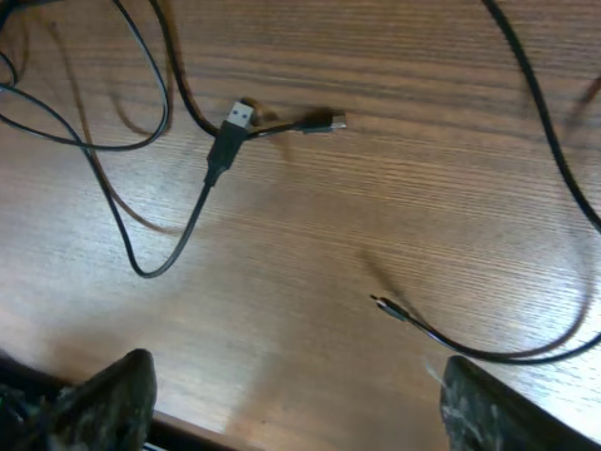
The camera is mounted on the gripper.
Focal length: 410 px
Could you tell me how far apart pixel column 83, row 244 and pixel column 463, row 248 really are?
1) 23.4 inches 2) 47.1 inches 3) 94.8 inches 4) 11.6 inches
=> 4) 11.6 inches
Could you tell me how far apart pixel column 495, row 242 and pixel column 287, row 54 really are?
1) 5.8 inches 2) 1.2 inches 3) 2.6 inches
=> 1) 5.8 inches
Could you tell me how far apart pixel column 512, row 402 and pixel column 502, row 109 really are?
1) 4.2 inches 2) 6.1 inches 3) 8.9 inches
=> 2) 6.1 inches
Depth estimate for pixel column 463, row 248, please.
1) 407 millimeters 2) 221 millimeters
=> 2) 221 millimeters
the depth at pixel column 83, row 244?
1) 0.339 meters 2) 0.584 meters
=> 1) 0.339 meters
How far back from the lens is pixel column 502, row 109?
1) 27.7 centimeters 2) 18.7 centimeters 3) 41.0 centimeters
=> 2) 18.7 centimeters
